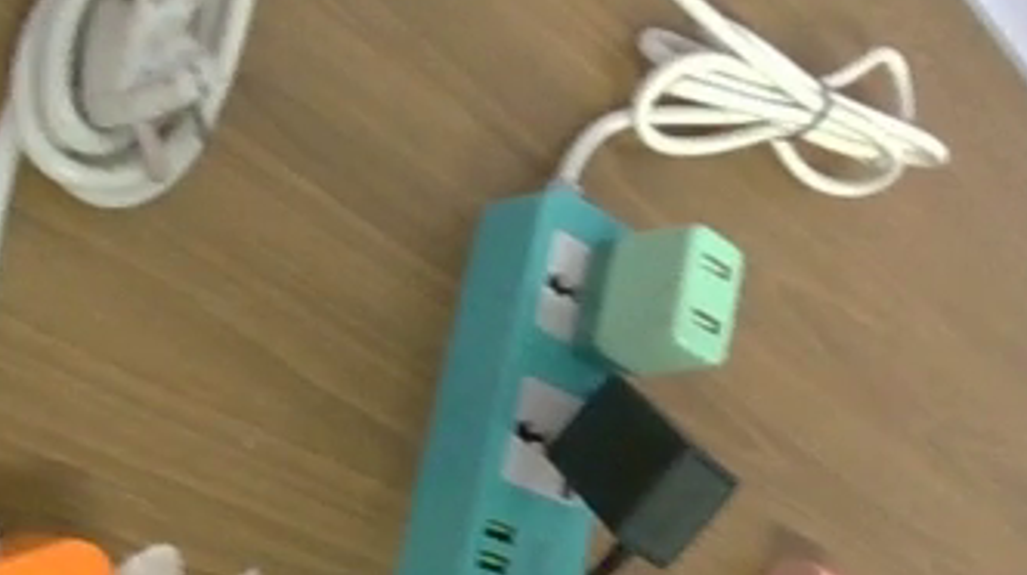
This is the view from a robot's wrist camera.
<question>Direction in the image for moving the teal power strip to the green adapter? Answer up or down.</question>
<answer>up</answer>
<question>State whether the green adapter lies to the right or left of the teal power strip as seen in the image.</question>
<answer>right</answer>
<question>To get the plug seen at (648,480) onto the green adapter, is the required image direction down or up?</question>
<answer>up</answer>
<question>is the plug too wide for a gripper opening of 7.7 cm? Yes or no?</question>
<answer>No.</answer>
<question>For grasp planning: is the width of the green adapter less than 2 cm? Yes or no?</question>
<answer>No.</answer>
